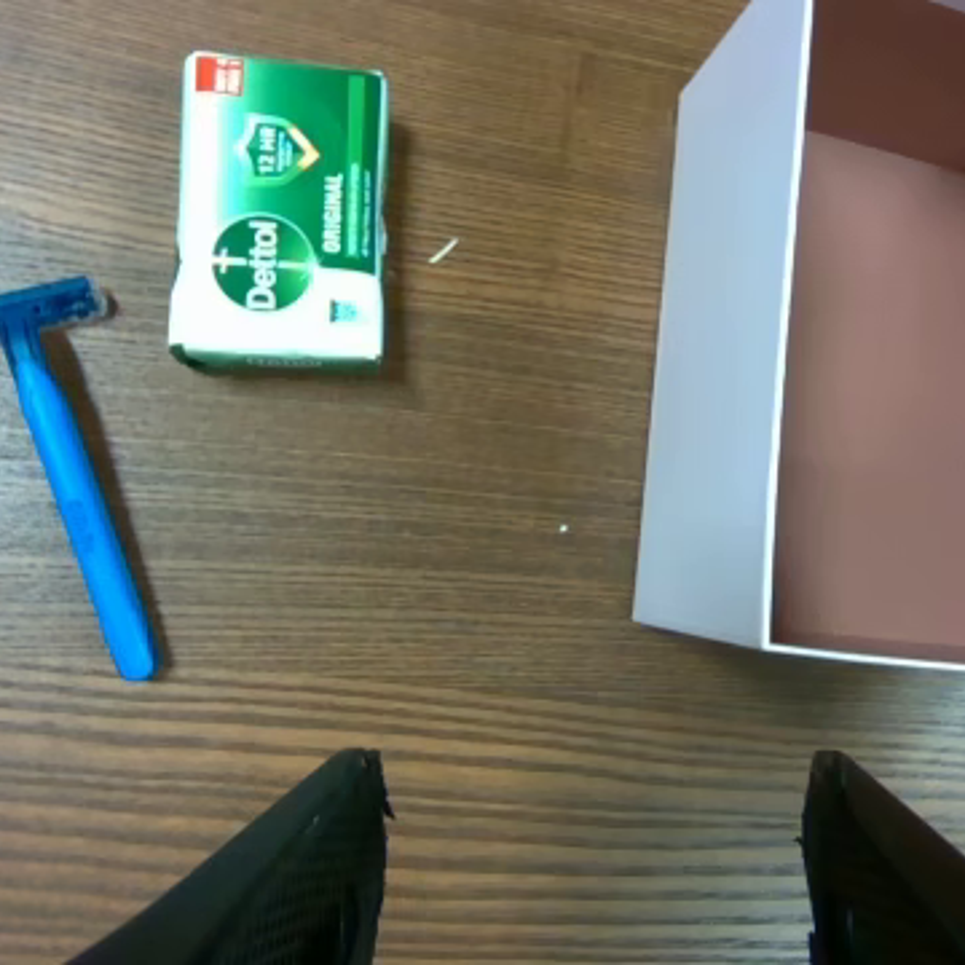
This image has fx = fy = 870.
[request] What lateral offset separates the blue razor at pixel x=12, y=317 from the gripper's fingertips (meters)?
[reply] left: 0.160 meters
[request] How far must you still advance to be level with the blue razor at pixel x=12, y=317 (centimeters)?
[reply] 16.0 centimeters
